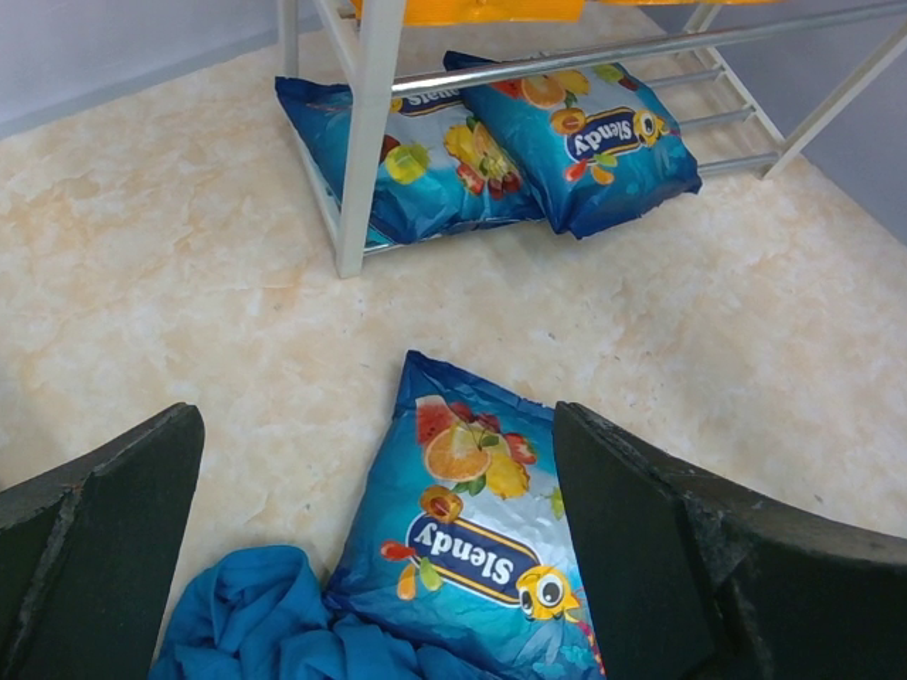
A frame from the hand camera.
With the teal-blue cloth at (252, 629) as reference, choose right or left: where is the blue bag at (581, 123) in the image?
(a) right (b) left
a

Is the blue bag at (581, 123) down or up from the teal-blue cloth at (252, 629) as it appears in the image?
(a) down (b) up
b

